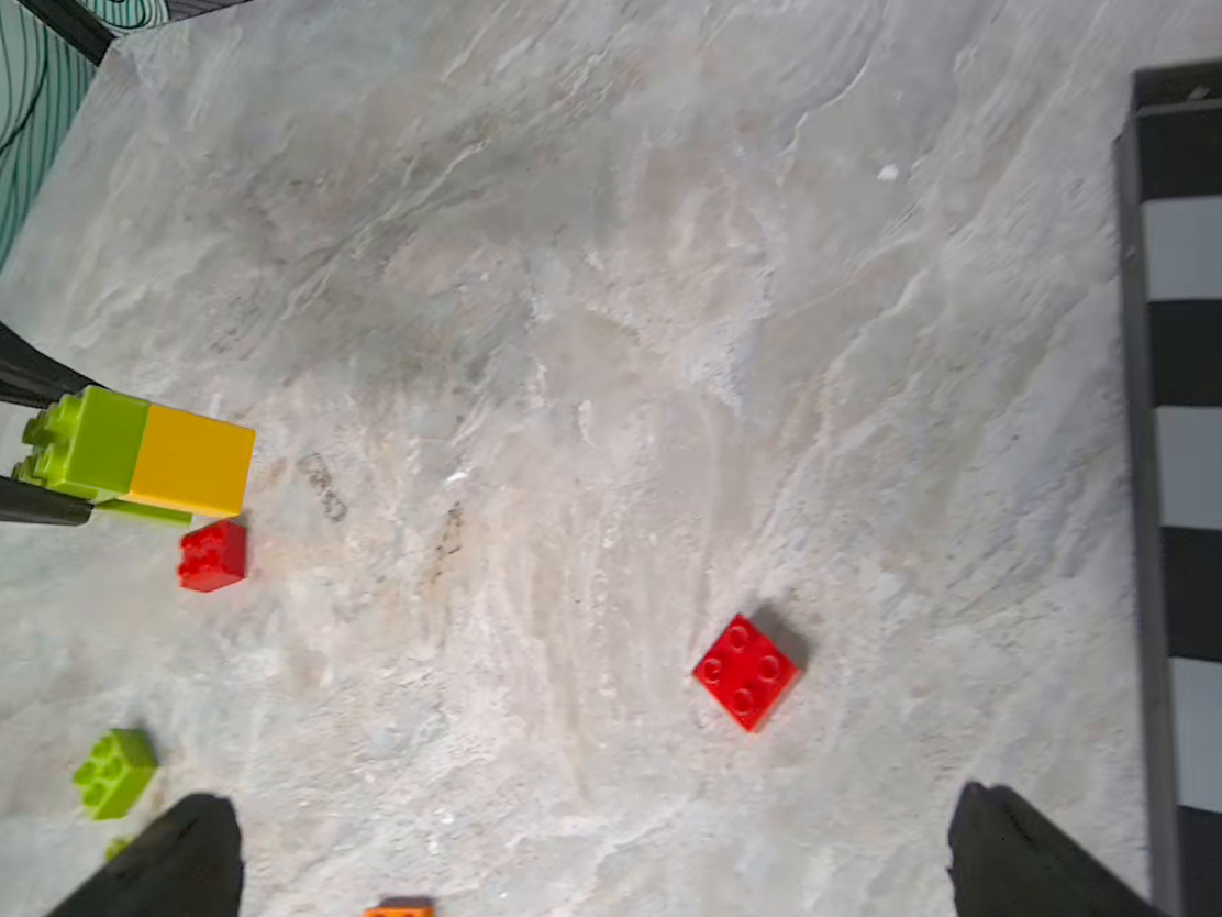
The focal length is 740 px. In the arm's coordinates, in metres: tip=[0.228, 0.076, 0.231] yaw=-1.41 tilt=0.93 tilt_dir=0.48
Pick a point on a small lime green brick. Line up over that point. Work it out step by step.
Small lime green brick: at (117, 770)
Going straight down, the gripper lands at: (811, 776)
Error right in the picture ~ -0.384 m
Error up in the picture ~ -0.006 m
Picture right, in the arm's axes = (cos(yaw), sin(yaw)) = (cos(-1.41), sin(-1.41)) = (0.160, -0.987)
Picture up, in the arm's axes = (-sin(yaw), cos(yaw)) = (0.987, 0.160)
Move = error right * picture right + error up * picture up = -0.384 * (0.160, -0.987) + (-0.006) * (0.987, 0.160) = (-0.067, 0.378) m
New position = tip + move = (0.228, 0.076) + (-0.067, 0.378) = (0.161, 0.454) m
Length of the move = sqrt((-0.067)**2 + 0.378**2) = 0.384 m
Lined up before the move (within 0.02 m)? 0.384 >= 0.02, so no
